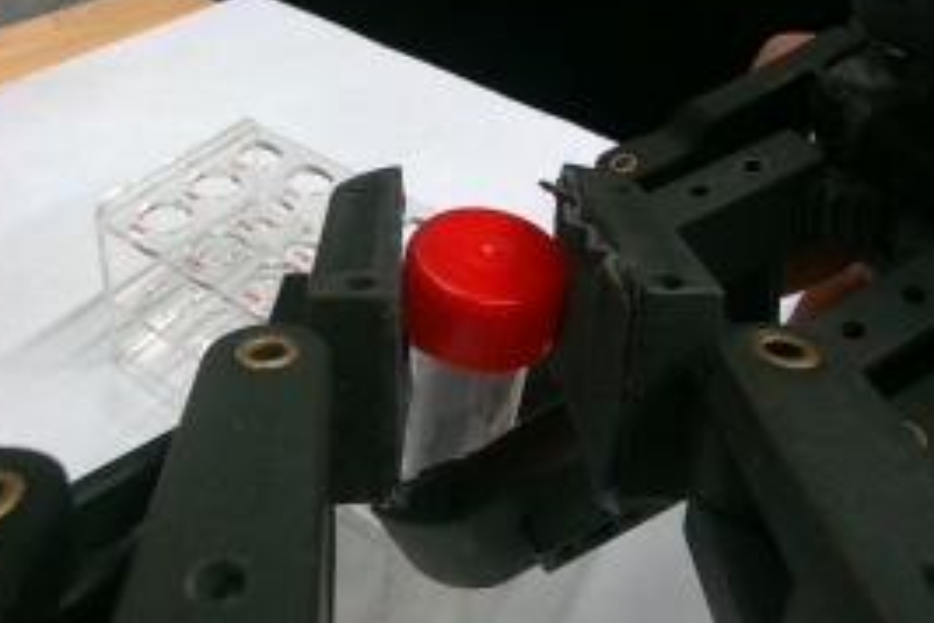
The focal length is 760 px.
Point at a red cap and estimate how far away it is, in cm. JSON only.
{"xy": [484, 264], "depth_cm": 9.0}
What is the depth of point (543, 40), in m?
1.05
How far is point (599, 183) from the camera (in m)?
0.10
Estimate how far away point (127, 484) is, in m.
0.07
